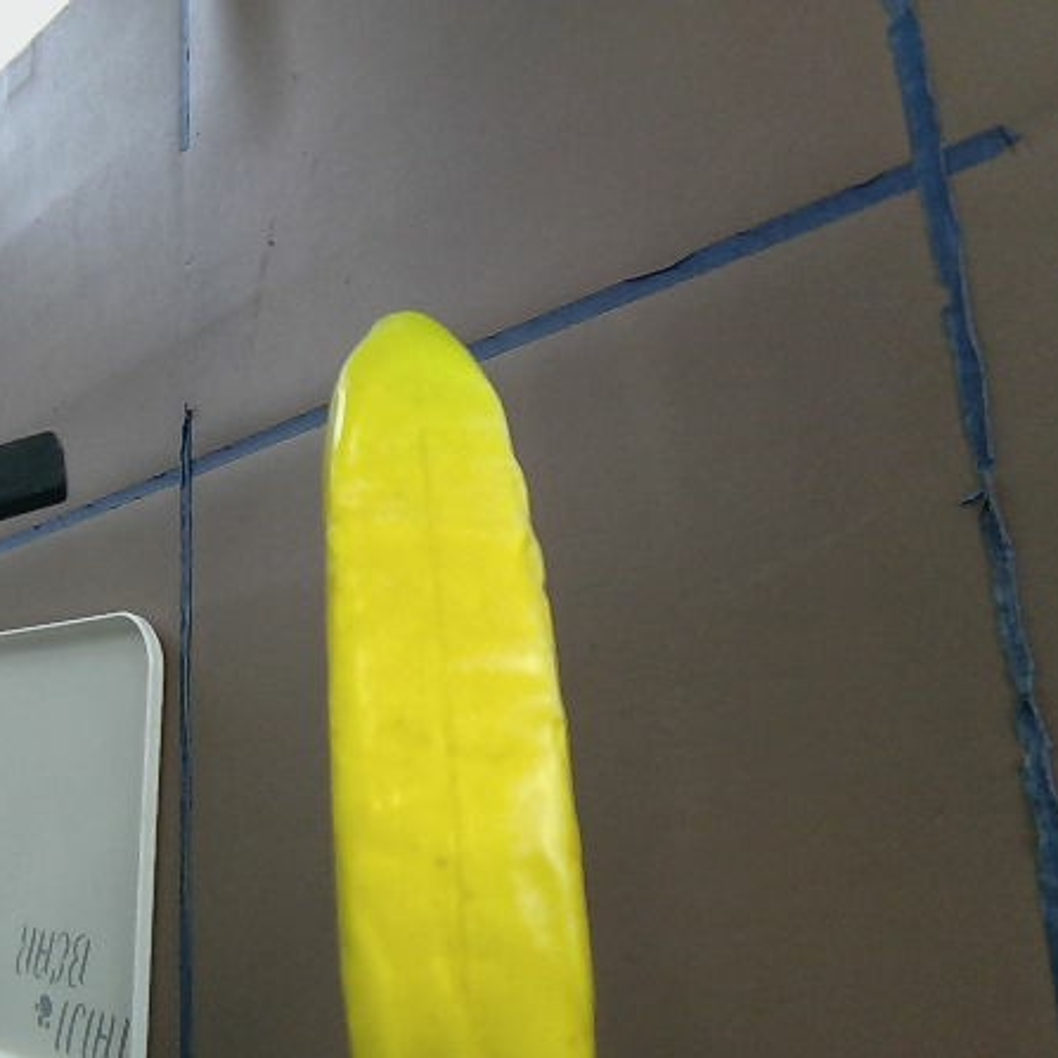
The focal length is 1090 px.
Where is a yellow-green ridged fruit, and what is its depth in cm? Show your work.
Pixel: (457, 850)
Opposite edges: (332, 732), (564, 720)
Apparent size = sqrt((564 - 332)^2 + (732 - 720)^2) = 232 px
Physical size: about 2.5 cm
Distance from the camera = focal length * physical size / apparent size = 1090 * 2.5 / 232 = 11.7 cm
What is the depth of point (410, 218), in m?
0.52
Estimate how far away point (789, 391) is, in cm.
37.8
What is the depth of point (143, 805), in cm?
59.2
